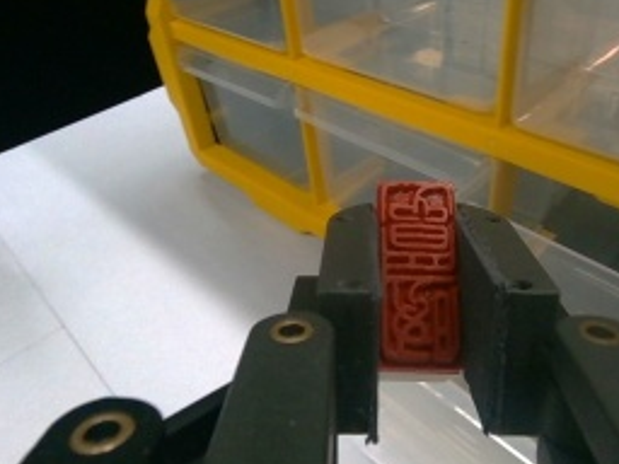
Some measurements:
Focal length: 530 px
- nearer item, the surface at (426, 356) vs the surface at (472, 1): The surface at (426, 356).
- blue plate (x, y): Not in this picture.
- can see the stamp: True.
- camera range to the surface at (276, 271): 33.0 centimeters.
